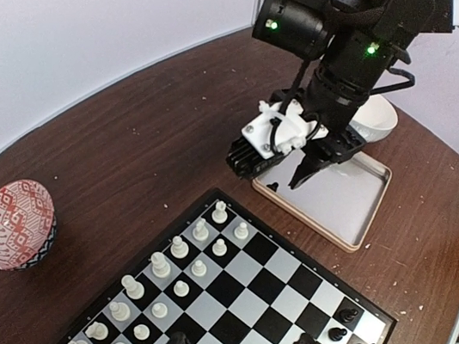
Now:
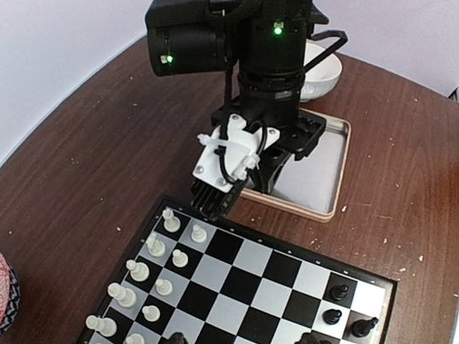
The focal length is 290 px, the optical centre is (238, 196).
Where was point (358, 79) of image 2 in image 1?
[406, 135]
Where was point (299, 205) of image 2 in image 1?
[331, 231]
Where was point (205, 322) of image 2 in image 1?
[227, 309]
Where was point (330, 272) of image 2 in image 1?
[344, 296]
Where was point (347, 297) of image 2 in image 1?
[353, 322]
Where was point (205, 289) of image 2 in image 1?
[234, 280]
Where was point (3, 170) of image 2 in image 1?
[60, 118]
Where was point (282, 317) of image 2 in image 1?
[294, 323]
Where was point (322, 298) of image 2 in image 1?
[332, 316]
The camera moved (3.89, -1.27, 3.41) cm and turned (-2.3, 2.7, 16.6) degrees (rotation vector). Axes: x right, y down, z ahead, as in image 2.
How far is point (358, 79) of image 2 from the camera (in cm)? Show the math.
Same point in image 1: (406, 135)
Lens distortion: too large to triangulate
Estimated depth ~ 48.0 cm
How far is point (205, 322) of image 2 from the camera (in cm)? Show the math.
Same point in image 1: (227, 309)
Lens distortion: too large to triangulate
Estimated depth ~ 25.5 cm
